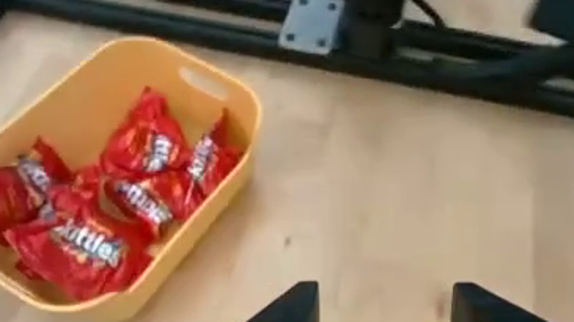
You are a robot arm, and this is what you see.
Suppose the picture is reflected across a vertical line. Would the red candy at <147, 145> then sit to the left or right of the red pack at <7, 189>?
Left

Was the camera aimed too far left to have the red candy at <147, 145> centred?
No

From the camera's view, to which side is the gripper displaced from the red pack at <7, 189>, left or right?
Right

